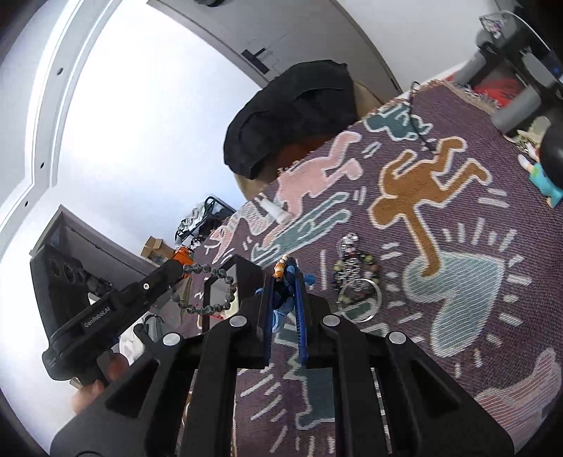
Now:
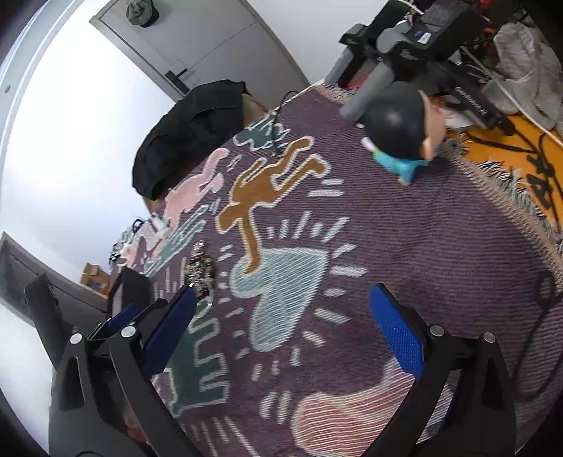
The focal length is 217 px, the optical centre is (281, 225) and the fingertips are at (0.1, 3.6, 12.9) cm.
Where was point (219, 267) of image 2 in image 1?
[384, 267]
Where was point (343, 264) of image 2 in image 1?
[516, 273]
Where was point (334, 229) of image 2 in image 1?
[507, 239]
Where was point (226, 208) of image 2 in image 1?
[380, 201]
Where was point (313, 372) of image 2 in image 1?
[489, 371]
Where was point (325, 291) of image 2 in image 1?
[504, 297]
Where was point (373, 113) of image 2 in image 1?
[548, 146]
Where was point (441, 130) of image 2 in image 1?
out of view
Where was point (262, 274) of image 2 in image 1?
[444, 278]
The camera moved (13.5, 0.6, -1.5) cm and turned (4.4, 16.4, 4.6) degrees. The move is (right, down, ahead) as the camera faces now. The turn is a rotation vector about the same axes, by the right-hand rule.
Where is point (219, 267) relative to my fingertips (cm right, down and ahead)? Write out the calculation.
In image 1: (384, 267)
Lens distortion: too large to triangulate
Depth by eye ≈ 26.4 cm
Right of the camera ≈ -7.9 cm
Down from the camera ≈ 5.4 cm
Offset = (right, down, depth) - fingertips = (-7.9, 5.4, 26.4) - (0.1, 3.6, 12.9) = (-8.0, 1.8, 13.5) cm
Between the fingers? no
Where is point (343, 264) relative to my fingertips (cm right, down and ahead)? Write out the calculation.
In image 1: (516, 273)
Lens distortion: too large to triangulate
Depth by eye ≈ 17.5 cm
Right of the camera ≈ 5.2 cm
Down from the camera ≈ 3.3 cm
Offset = (right, down, depth) - fingertips = (5.2, 3.3, 17.5) - (0.1, 3.6, 12.9) = (5.1, -0.3, 4.6) cm
Between the fingers? no
